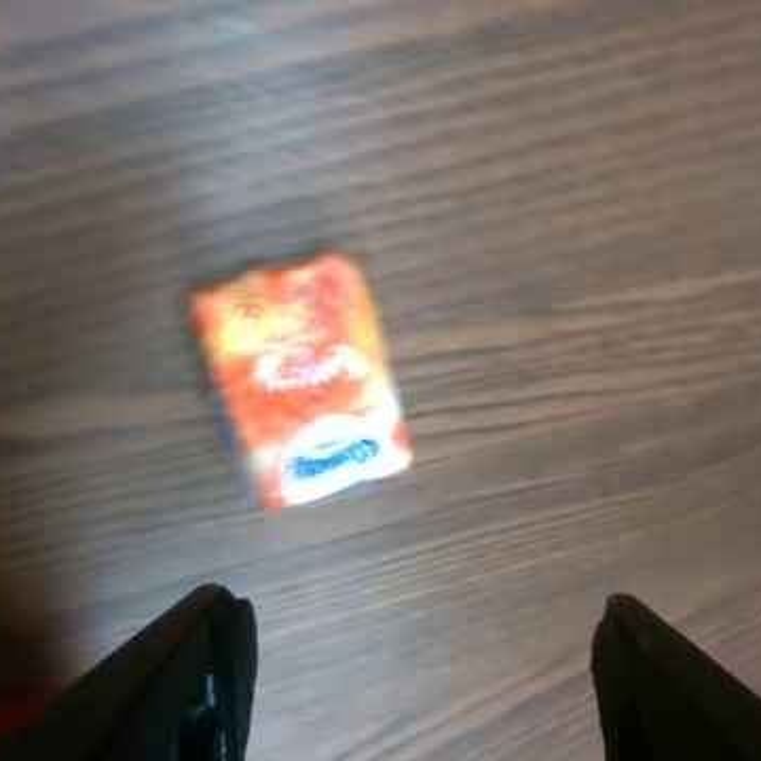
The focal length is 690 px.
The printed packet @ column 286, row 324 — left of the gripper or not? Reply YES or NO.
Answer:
YES
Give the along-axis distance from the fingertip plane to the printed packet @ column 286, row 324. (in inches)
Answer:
~4.7 in
